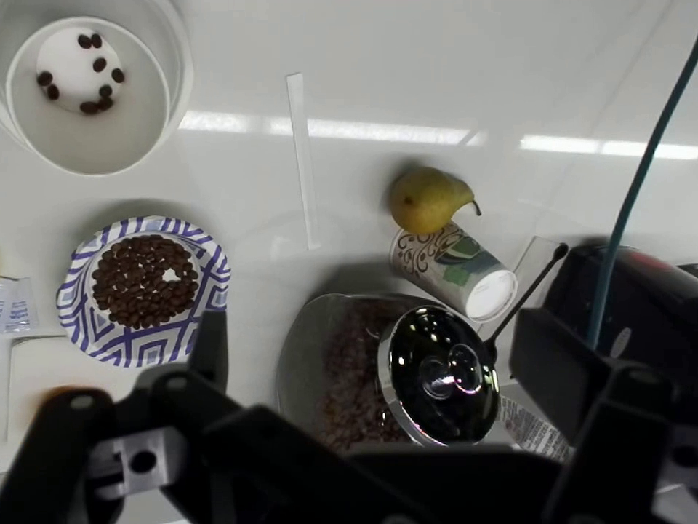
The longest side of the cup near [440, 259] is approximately 0.13 m.
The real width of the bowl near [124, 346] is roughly 0.14 m.
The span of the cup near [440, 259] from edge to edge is 0.07 m.
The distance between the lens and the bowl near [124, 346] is 0.49 m.
